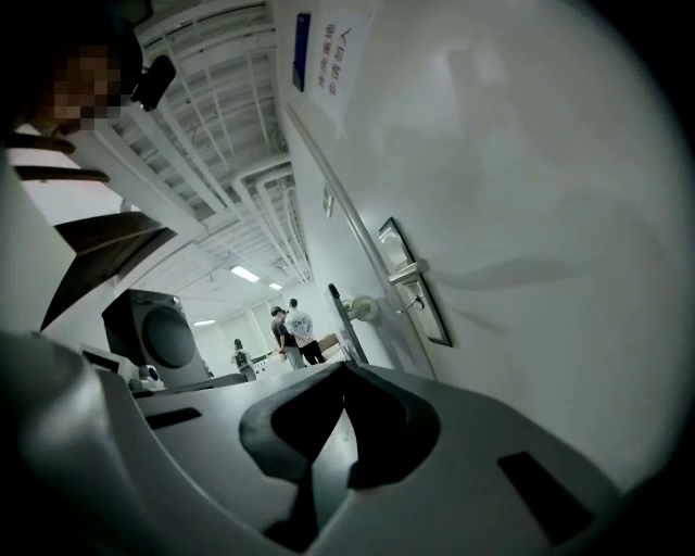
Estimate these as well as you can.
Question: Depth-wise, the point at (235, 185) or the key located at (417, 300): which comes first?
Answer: Closer: the key located at (417, 300)

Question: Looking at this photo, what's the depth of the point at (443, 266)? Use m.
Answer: Depth: 0.268 m.

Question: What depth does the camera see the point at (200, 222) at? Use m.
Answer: Somewhere near 1.290 m.

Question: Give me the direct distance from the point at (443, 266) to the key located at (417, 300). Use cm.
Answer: Best guess: 12.1 cm.

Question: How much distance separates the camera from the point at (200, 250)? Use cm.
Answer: About 183.6 cm from the camera.

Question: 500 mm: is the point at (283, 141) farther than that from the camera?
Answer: yes

